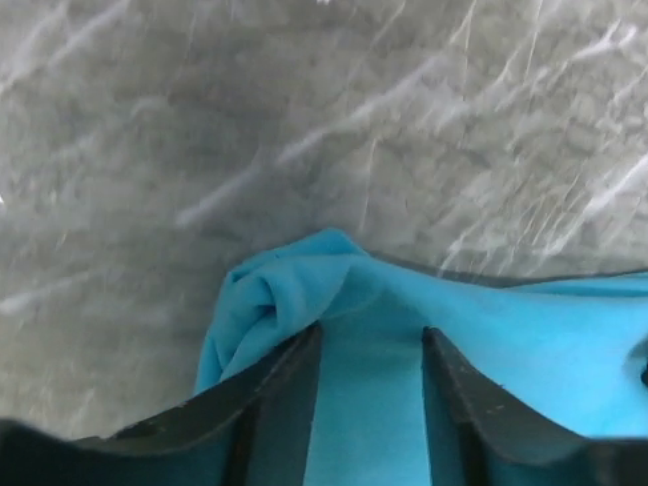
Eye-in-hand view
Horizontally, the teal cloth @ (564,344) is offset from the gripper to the right.
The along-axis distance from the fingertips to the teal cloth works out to 2.2 cm.
